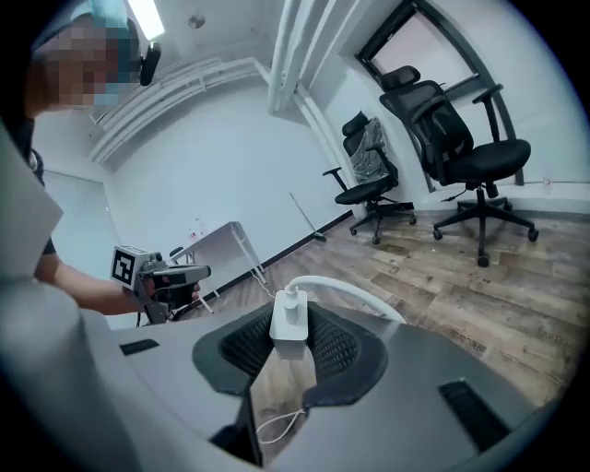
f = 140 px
distance from camera to the surface at column 399, row 192 = 1.27 m
depth of the surface at column 227, row 258 = 1.80 m
3D dist the surface at column 194, row 173 to the surface at column 289, row 270 = 1.79 m
distance camera to the surface at column 194, row 173 = 1.58 m
camera-to-surface at column 171, row 215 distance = 1.56 m
Distance (the surface at column 398, row 248, the surface at column 227, row 258) = 1.93 m
range to the surface at column 398, row 248 = 0.88 m
distance from the surface at column 360, row 209 to the surface at column 171, row 215 = 2.56 m
